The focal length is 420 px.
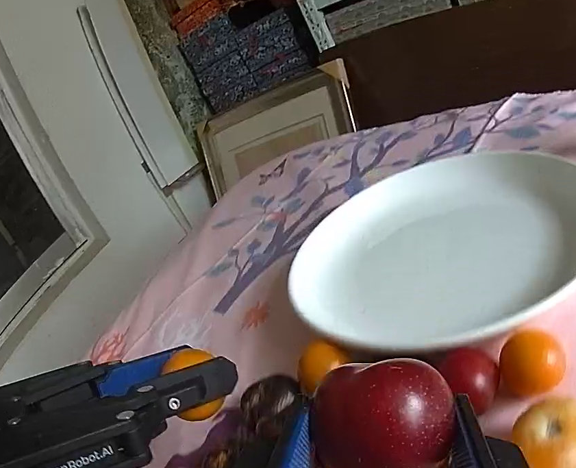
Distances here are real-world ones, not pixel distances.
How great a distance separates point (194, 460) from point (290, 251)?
0.819 feet

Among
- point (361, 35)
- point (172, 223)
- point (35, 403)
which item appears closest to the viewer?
point (35, 403)

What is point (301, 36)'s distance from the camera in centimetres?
136.0

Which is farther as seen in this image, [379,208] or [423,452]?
[379,208]

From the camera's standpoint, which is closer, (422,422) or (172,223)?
(422,422)

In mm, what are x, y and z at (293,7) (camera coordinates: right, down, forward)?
(-22, -782, 1312)

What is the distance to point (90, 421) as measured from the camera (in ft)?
0.42

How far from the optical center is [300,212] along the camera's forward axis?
547 millimetres

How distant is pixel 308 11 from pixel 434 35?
0.41 m

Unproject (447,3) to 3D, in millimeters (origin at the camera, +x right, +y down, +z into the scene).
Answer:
(415, -694, 1043)

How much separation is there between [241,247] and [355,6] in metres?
1.00

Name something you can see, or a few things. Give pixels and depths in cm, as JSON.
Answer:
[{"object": "dark red apple", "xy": [385, 426], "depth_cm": 9.2}]

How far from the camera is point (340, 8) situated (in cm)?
123.1

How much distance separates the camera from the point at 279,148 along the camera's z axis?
1.45 metres

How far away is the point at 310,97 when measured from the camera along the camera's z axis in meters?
1.31

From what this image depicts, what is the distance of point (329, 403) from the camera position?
0.341 feet

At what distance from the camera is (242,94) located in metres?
1.60

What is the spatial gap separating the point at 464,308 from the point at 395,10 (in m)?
1.16
